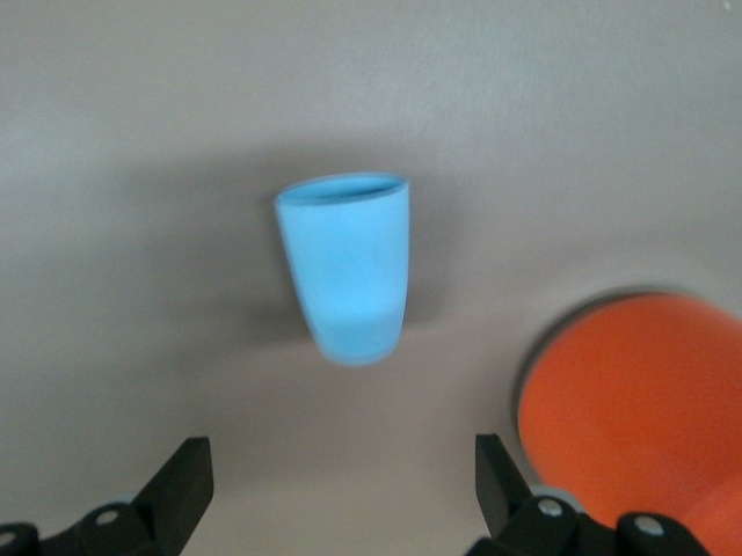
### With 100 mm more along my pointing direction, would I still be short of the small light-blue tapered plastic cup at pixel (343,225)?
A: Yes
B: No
B: No

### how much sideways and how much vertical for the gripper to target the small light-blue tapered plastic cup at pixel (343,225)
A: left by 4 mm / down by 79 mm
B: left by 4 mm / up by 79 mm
B: left by 4 mm / up by 79 mm

